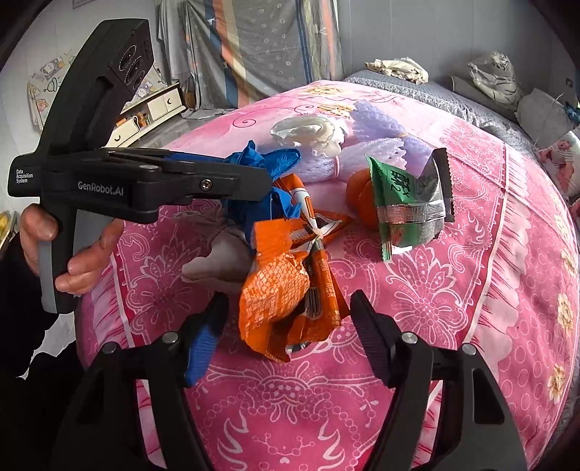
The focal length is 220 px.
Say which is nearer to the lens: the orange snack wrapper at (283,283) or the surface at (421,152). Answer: the orange snack wrapper at (283,283)
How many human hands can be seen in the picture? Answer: There is one hand, at the left side.
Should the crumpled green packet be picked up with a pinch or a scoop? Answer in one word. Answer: Pinch
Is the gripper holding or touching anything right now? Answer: No, its open jaws are not gripping anything, though crumpled wrappers lie just ahead of them.
